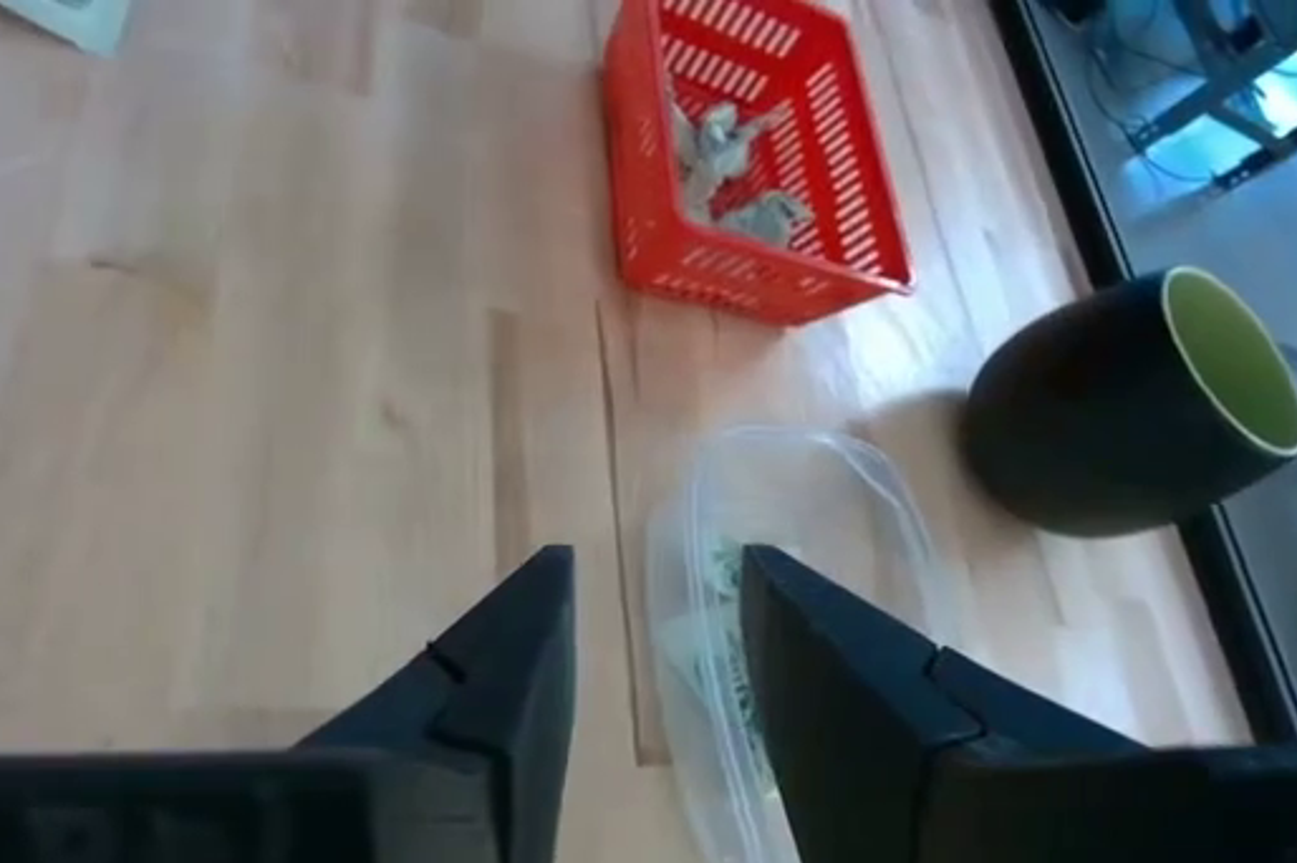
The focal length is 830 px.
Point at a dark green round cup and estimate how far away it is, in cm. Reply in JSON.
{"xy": [1134, 415], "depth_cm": 31.0}
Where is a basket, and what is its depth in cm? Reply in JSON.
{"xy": [758, 54], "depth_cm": 38.0}
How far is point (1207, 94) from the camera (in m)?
2.994
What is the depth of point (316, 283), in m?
0.262
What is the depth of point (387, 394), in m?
0.260
